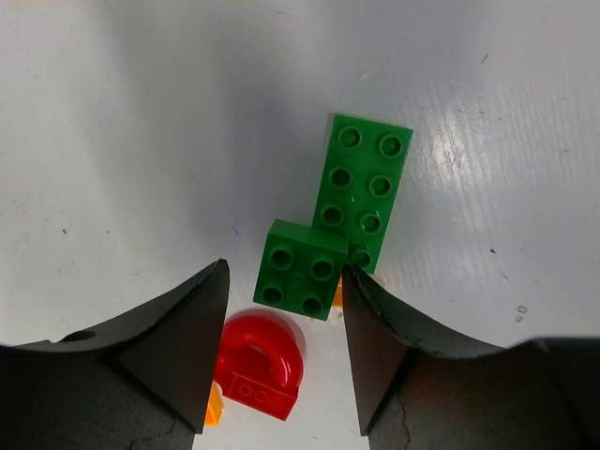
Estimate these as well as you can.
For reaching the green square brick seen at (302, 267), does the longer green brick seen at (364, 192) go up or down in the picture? down
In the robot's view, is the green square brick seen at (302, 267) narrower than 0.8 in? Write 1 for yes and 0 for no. 0
